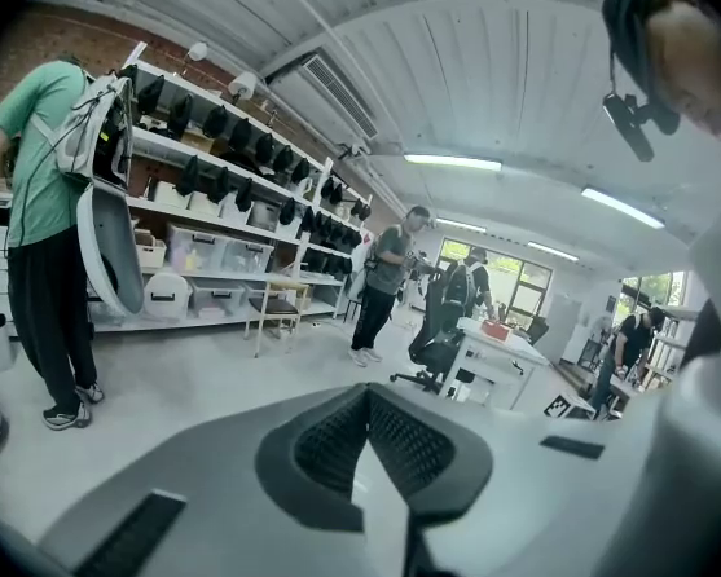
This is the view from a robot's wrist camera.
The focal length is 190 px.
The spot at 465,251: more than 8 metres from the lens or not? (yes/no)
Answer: no
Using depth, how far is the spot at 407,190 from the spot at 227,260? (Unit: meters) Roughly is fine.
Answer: 4.0 metres
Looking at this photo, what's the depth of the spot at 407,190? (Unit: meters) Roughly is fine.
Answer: 4.2 metres
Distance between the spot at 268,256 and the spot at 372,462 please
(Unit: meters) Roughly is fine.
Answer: 1.8 metres
